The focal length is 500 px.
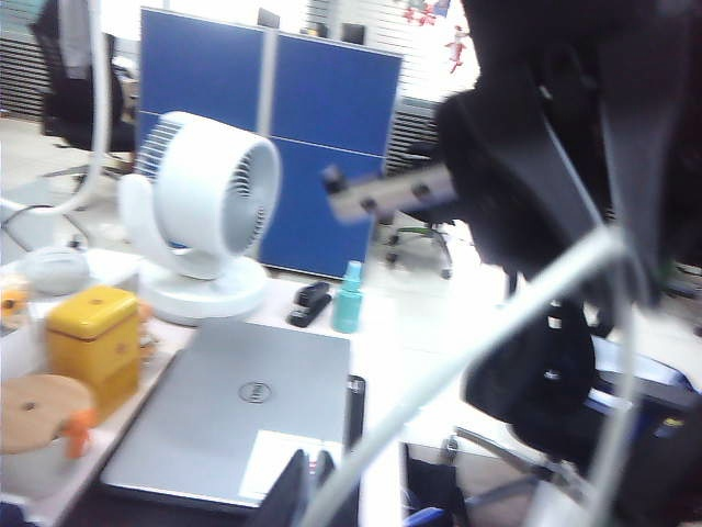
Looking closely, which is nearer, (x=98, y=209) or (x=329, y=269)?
(x=329, y=269)

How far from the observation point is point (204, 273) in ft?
2.607

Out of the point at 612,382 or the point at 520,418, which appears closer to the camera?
the point at 612,382

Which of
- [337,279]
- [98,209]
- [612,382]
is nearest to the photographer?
[612,382]

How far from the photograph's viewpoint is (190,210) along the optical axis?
69.7 centimetres

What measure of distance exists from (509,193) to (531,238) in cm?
1.6

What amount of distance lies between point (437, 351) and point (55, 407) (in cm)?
194.8

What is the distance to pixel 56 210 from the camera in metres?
0.639

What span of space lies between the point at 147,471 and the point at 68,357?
0.149m

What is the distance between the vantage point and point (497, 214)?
0.160m

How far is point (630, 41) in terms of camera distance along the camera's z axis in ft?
0.424

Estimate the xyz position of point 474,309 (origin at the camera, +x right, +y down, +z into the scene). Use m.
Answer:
(0.630, 0.244, 2.750)

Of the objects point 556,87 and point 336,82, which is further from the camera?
point 336,82

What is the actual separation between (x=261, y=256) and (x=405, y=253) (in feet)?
3.464

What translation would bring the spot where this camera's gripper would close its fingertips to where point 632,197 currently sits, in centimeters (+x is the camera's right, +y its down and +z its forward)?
(6.5, -5.2, 0.7)

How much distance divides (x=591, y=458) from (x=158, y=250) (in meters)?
0.949

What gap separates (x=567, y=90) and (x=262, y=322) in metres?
0.719

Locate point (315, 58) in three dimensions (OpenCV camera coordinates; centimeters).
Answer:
(-22.1, -101.0, 244.7)

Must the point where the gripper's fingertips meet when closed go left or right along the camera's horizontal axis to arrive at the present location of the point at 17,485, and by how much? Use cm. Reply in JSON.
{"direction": "left", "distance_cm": 29.8}

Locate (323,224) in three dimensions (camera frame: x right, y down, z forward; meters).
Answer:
(-0.200, -0.217, 2.661)

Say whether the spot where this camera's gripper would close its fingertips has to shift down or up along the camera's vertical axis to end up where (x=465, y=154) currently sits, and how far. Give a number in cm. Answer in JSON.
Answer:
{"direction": "up", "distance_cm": 7.3}

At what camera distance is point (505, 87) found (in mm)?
143

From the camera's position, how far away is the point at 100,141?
1.976ft

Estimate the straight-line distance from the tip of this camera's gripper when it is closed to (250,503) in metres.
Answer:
0.430

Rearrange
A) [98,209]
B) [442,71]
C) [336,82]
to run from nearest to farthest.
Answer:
[336,82], [98,209], [442,71]

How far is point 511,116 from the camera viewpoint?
0.138 meters

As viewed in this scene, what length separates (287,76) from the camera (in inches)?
97.93
